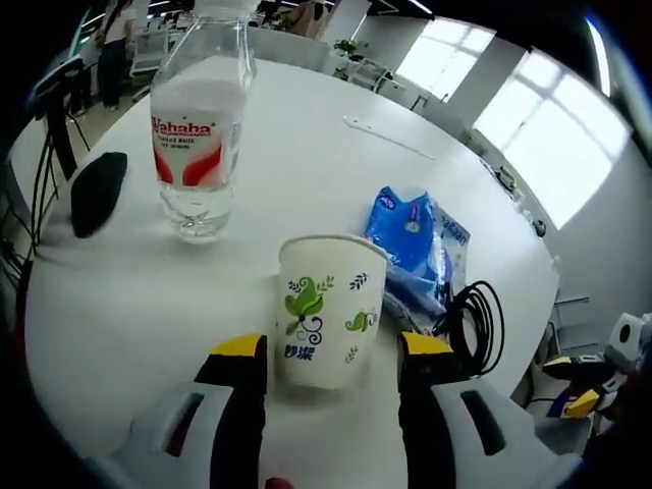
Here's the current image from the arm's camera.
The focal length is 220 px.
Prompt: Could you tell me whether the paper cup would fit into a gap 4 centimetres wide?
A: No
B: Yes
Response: A: No

